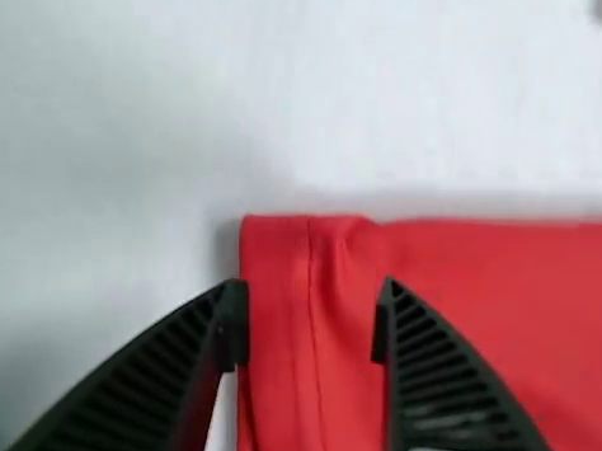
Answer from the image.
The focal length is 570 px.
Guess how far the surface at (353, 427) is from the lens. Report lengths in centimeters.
It's roughly 16.0 centimeters from the lens.
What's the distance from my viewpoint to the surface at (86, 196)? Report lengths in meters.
Close to 0.159 meters.
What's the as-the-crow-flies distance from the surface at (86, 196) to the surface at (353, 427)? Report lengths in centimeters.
Around 9.8 centimeters, point to point.
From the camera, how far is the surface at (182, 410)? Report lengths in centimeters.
9.3 centimeters, roughly.
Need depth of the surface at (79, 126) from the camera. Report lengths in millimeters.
Approximately 156 millimeters.
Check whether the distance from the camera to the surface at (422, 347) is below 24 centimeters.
yes
